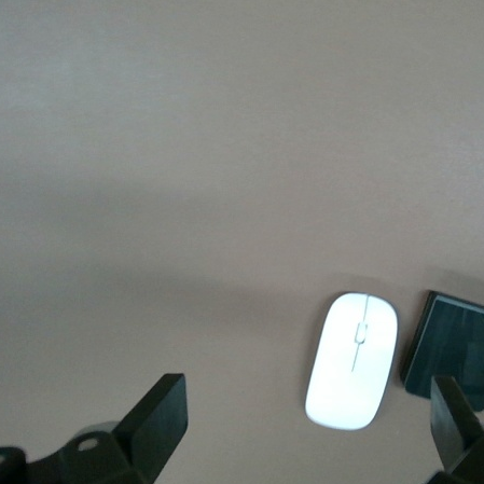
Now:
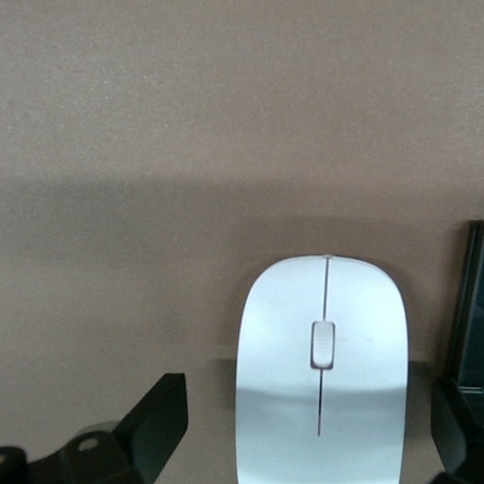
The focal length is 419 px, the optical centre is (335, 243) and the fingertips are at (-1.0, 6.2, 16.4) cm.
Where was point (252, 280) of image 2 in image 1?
[329, 299]
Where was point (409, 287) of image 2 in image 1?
[398, 314]
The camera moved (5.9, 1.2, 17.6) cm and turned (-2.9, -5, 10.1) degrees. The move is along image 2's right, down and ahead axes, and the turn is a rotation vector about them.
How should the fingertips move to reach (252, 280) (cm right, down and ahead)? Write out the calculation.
Same point in image 1: (329, 299)
Lens distortion: small
Without the rotation = (329, 299) rotated by (2.9, 5, -10.1) degrees = (373, 275)
Disparity in x = 373 - 252 = 121 px
Pixels from centre = 373 - 335 = 38 px
Depth = (focal length · move right - pixels from centre · move ahead) / disparity = (419 · 5.9 - 38 · 17.6) / 121 = (2472.1 - 668.8) / 121 = 1803.3 / 121 = 14.9 cm
Right of the camera = (x - centre x) · depth / focal length = (252 - 335) · 14.9 / 419 = -3.0 cm
Down from the camera = (y - centre y) · depth / focal length = (280 - 243) · 14.9 / 419 = 1.3 cm
From the fingertips = (right, down, depth) - fingertips = (-3.0, 1.3, 14.9) - (-1.0, 6.2, 16.4) = (-2.0, -4.9, -1.5) cm
Between the fingers? no
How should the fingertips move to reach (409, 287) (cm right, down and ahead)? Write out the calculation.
Same point in image 1: (398, 314)
Lens distortion: small
Without the rotation = (398, 314) rotated by (2.9, 5, -10.1) degrees = (445, 278)
Disparity in x = 445 - 409 = 36 px
Pixels from centre = 445 - 335 = 110 px
Depth = (focal length · move right - pixels from centre · move ahead) / disparity = (419 · 5.9 - 110 · 17.6) / 36 = (2472.1 - 1936) / 36 = 536.1 / 36 = 14.9 cm
Right of the camera = (x - centre x) · depth / focal length = (409 - 335) · 14.9 / 419 = 2.6 cm
Down from the camera = (y - centre y) · depth / focal length = (287 - 243) · 14.9 / 419 = 1.6 cm
From the fingertips = (right, down, depth) - fingertips = (2.6, 1.6, 14.9) - (-1.0, 6.2, 16.4) = (3.6, -4.6, -1.5) cm
Between the fingers? no
